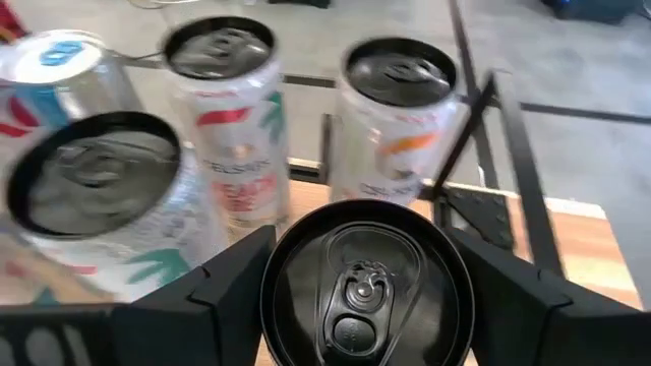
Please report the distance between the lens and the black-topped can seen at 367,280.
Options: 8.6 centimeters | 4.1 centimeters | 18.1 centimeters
8.6 centimeters
